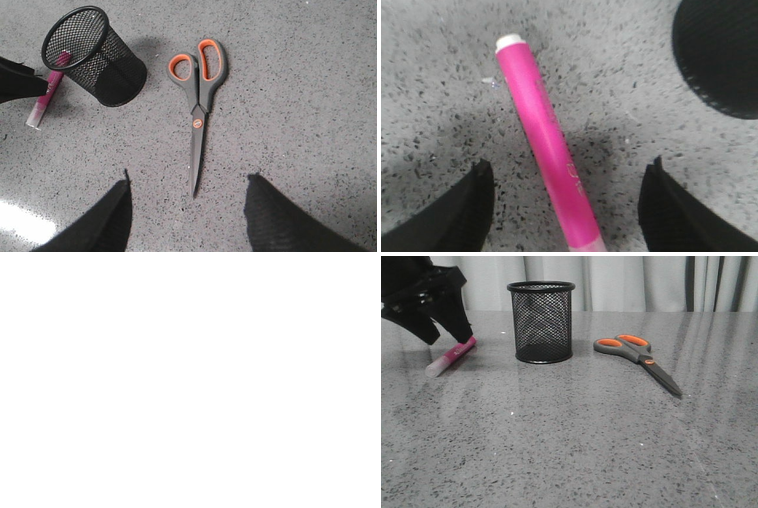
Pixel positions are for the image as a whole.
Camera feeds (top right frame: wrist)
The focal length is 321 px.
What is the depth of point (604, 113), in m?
0.159
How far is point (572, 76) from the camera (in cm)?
15.9
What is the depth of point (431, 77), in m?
0.147
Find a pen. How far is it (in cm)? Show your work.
Location: (548, 147)
Edges: (535, 158), (566, 146)
Span in the image = sqrt((566 - 535)**2 + (158 - 146)**2) = 33 px
Actual span ~ 1.5 cm
Depth = focal length * actual span / span in the image = 321 * 1.5 / 33 = 14.6 cm
